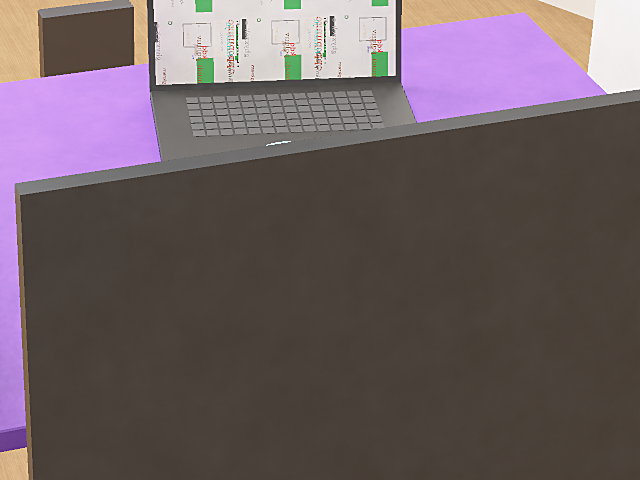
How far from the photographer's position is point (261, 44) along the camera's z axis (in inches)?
115.65

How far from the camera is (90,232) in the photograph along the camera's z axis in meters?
1.769

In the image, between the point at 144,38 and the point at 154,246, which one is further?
the point at 144,38

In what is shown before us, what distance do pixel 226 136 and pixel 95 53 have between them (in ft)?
5.710

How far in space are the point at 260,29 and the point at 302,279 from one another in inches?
43.66

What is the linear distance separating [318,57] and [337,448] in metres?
1.064

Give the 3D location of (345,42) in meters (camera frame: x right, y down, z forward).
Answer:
(0.036, -0.279, 2.955)

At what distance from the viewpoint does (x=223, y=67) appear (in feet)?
9.639

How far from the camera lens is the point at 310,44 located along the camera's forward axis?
294.8 centimetres

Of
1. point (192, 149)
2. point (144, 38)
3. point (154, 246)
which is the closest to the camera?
point (154, 246)

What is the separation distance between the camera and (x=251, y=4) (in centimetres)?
292.0

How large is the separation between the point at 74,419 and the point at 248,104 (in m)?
1.105

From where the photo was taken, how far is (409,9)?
5.240 metres

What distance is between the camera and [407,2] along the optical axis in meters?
5.275

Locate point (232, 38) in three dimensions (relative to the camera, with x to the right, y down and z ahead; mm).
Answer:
(-123, -282, 2929)

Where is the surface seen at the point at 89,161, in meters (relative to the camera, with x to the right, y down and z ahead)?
(-0.307, -0.104, 2.782)

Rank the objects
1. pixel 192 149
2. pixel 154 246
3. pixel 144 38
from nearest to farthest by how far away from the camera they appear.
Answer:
pixel 154 246
pixel 192 149
pixel 144 38

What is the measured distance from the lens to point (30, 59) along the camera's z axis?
493.5 cm

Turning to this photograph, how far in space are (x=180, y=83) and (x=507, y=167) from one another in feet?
3.658

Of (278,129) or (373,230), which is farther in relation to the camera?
(278,129)

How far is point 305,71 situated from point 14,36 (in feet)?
7.254

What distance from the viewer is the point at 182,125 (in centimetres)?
285.1
